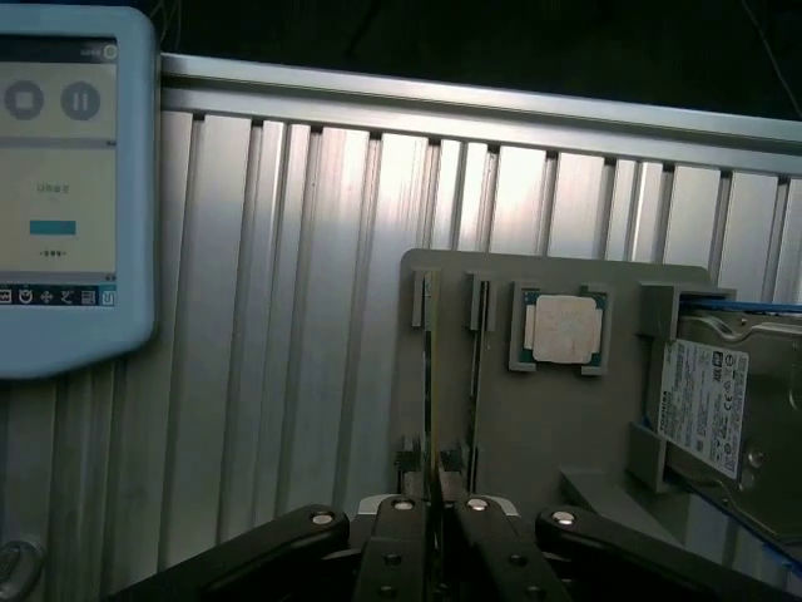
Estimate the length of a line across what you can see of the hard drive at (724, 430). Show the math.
Actual size ~ 11.0 cm
Opposite edges: (724, 300), (724, 508)
Size in the image = 508 - 300 = 208 px
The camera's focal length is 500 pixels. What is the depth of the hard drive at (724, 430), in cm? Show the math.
Distance from the camera = focal length * actual size / size in the image = 500 * 11.0 / 208 = 26.4 cm
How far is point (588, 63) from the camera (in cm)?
112.3
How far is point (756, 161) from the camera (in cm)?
33.3
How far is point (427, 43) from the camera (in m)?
1.095
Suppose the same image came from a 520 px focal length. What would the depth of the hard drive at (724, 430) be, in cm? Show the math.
Distance from the camera = focal length * actual size / size in the image = 520 * 11.0 / 208 = 27.5 cm
